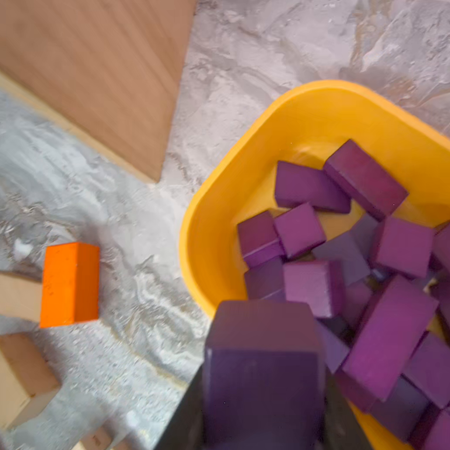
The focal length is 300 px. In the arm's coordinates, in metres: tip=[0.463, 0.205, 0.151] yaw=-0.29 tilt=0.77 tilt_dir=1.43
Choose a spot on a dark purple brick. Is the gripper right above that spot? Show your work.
Dark purple brick: at (261, 361)
Spot straight below the gripper: (259, 378)
Gap right in the image ≈ 0.004 m
Gap up in the image ≈ 0.008 m
Image right, in the arm's axes = (cos(yaw), sin(yaw)) = (cos(-0.29), sin(-0.29)) = (0.958, -0.286)
Image up, in the arm's axes = (-sin(yaw), cos(yaw)) = (0.286, 0.958)
Move = gap right × image right + gap up × image up = 0.004 × (0.958, -0.286) + 0.008 × (0.286, 0.958) = (0.006, 0.007) m
Goal = tip + move = (0.463, 0.205) + (0.006, 0.007) = (0.469, 0.212) m
Length of the move = √(0.006² + 0.007²) = 0.009 m
Lined up (within 0.02 m)? 0.009 < 0.02, so yes
